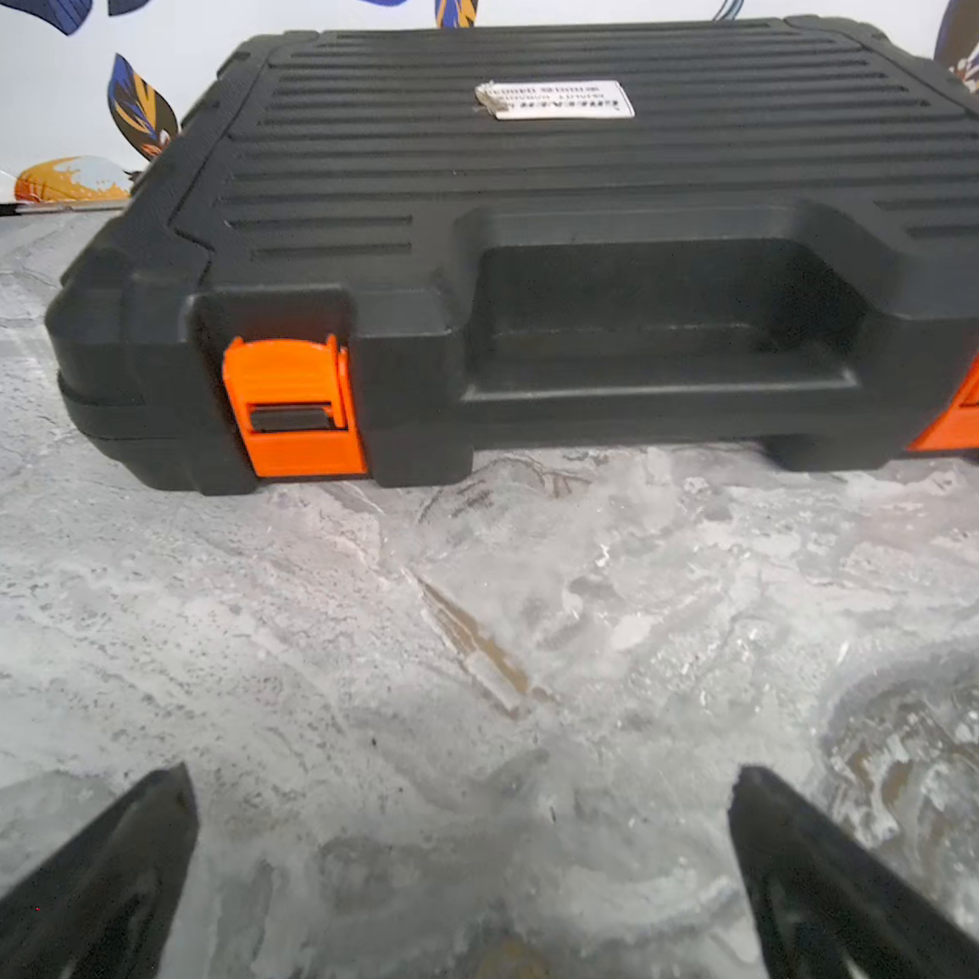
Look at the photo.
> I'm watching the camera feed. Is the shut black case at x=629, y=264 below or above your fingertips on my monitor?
above
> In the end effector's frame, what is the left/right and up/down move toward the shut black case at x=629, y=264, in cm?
right by 5.5, up by 6.4
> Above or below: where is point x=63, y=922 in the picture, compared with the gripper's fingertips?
below
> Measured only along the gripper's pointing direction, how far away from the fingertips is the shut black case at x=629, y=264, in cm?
13.6
